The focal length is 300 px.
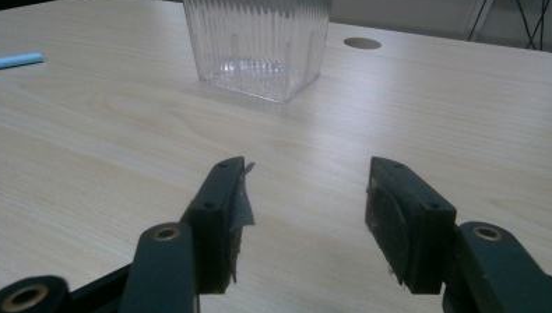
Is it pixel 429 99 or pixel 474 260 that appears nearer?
pixel 474 260

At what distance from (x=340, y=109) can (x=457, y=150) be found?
9.4cm

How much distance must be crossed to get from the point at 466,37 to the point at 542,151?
1.37m

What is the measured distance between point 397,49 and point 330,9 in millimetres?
152

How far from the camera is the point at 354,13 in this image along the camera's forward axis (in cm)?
142.6

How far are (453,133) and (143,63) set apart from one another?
0.31m

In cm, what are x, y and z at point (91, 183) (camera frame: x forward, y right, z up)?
(18.2, -11.0, -1.6)

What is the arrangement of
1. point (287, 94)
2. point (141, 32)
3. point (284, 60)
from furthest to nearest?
point (141, 32), point (287, 94), point (284, 60)

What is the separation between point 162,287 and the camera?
5.2 cm

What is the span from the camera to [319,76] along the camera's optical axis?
311mm

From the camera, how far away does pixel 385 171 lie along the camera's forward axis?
89 mm

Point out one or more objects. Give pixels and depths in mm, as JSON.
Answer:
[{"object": "container", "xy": [256, 39], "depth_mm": 238}]

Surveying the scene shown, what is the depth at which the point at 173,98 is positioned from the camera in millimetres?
269

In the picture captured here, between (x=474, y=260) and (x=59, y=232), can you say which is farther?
(x=59, y=232)

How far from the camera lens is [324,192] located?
0.18 metres

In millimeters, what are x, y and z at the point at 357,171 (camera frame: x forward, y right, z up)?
(195, 52, -9)

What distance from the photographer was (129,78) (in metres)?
0.30

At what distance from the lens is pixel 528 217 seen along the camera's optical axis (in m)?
0.17
